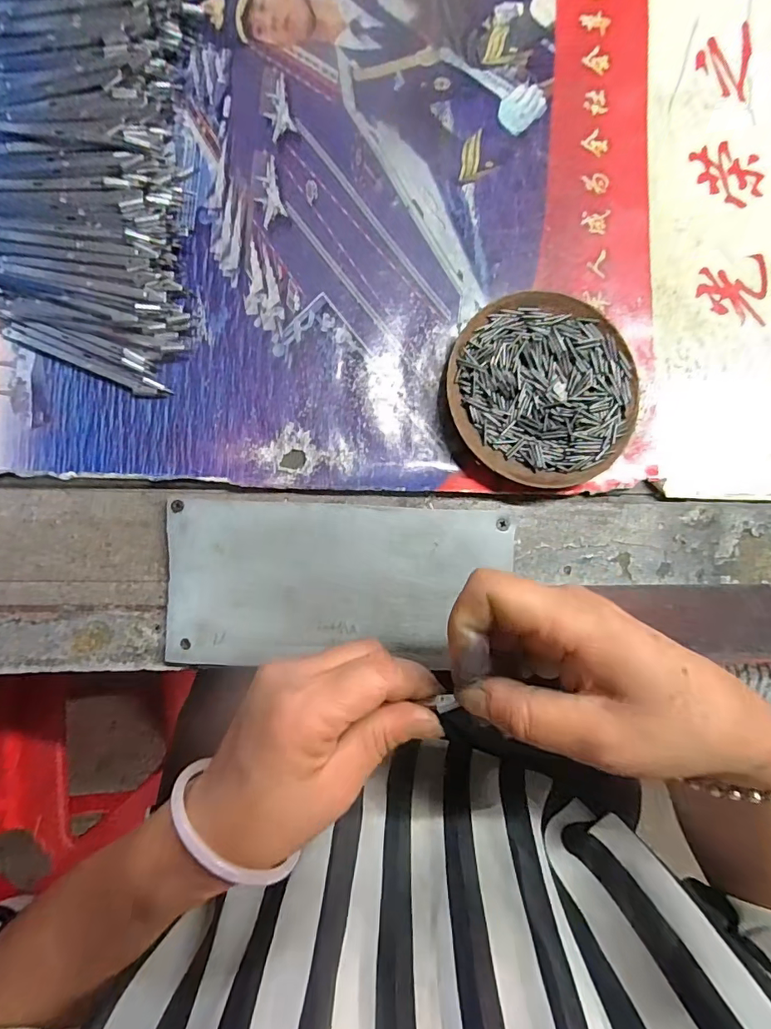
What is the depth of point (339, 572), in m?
0.275
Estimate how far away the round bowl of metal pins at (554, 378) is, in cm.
29.4
